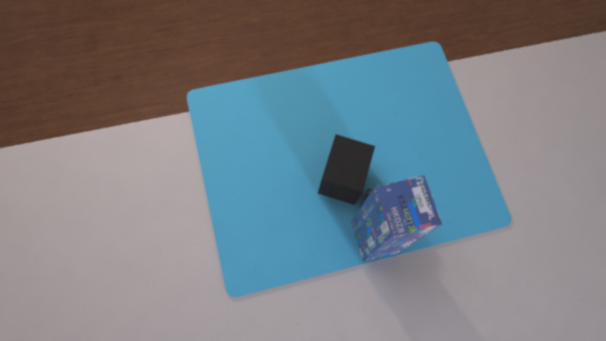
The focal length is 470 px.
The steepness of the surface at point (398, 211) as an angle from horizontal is 0 deg.
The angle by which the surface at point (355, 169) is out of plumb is 90 deg.
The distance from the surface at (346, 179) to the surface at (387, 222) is 5.6 in.
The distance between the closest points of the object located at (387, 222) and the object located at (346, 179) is 1.0 in.
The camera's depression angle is 70 deg.
